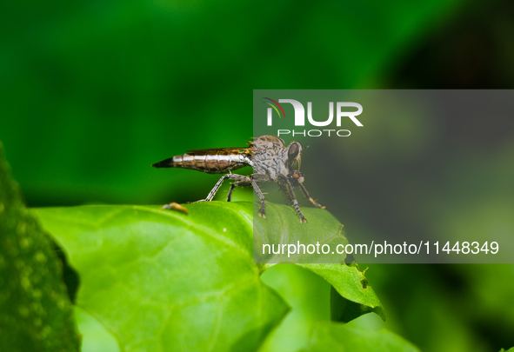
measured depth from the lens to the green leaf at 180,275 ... 2 in.
